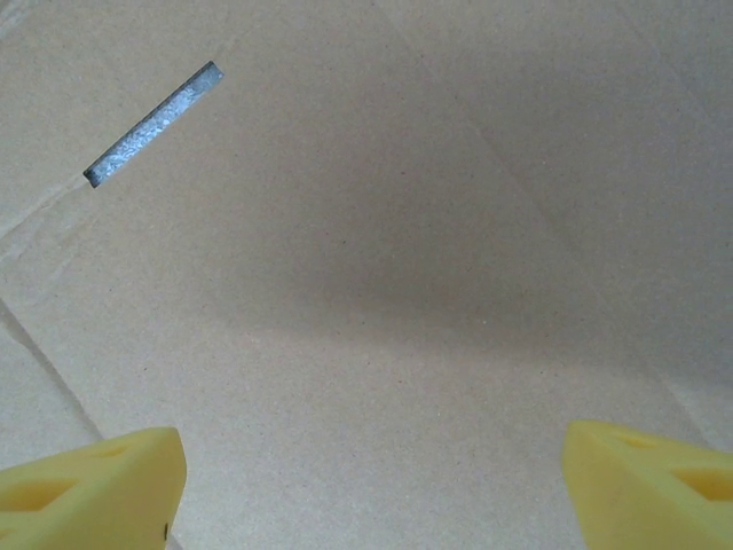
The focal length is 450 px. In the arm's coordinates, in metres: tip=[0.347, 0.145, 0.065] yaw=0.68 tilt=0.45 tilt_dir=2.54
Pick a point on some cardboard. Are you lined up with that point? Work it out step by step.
Cardboard: at (426, 241)
Going straight down, the gripper lands at: (393, 384)
Error right in the image ≈ 0.012 m
Error up in the image ≈ 0.045 m
Image right, in the arm's axes = (cos(yaw), sin(yaw)) = (cos(0.68), sin(0.68)) = (0.778, 0.629)
Image up, in the arm's axes = (-sin(yaw), cos(yaw)) = (-0.629, 0.778)
Move = error right · image right + error up · image up = 0.012 · (0.778, 0.629) + 0.045 · (-0.629, 0.778) = (-0.019, 0.043) m
New position = tip + move = (0.347, 0.145) + (-0.019, 0.043) = (0.328, 0.188) m
Distance to move = √((-0.019)² + 0.043²) = 0.047 m
Lined up (within 0.02 m)? 0.047 ≥ 0.02, so no
